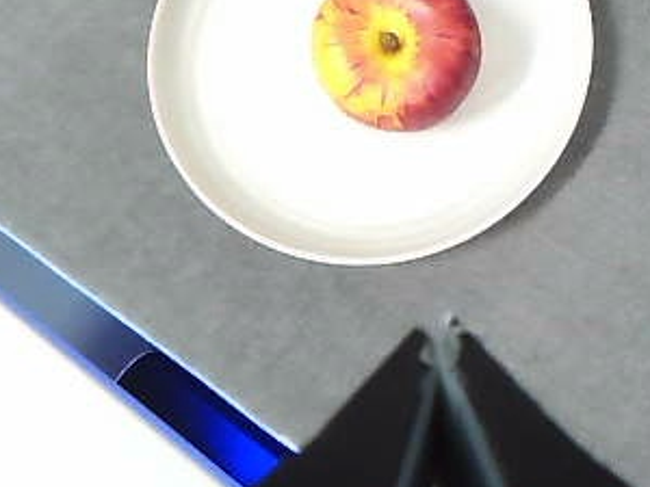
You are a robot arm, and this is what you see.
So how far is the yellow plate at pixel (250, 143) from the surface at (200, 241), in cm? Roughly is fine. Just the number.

5

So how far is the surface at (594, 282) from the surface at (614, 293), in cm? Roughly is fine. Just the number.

1

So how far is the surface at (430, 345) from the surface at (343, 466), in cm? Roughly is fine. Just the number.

3

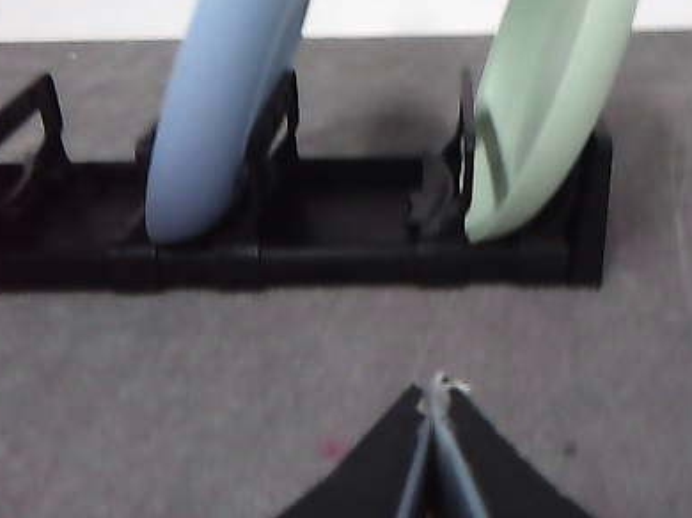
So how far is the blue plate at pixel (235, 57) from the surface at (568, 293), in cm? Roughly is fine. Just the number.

19

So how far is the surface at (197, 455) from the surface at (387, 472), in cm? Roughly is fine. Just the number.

23

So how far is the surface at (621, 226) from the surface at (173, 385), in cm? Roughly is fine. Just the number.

25

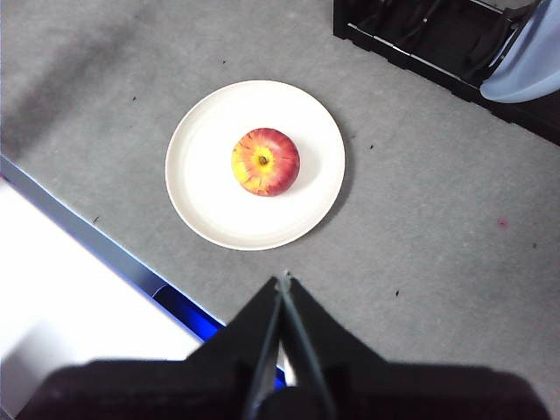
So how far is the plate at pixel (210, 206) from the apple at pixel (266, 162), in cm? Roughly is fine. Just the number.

9

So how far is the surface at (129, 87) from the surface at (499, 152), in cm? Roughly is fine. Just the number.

45

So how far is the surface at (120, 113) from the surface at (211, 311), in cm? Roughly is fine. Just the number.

27

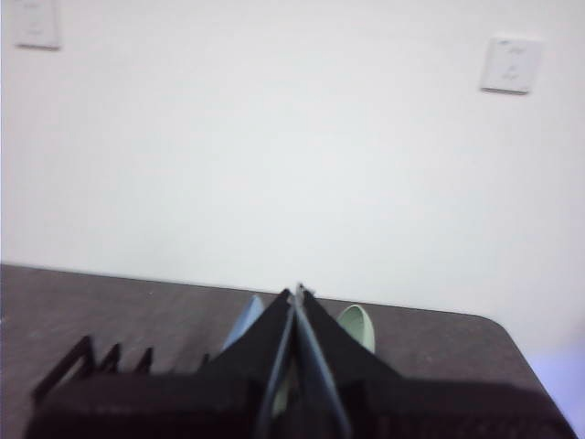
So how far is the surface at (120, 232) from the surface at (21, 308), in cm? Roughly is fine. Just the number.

23

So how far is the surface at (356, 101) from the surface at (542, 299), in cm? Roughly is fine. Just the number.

58

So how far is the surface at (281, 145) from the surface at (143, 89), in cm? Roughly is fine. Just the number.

28

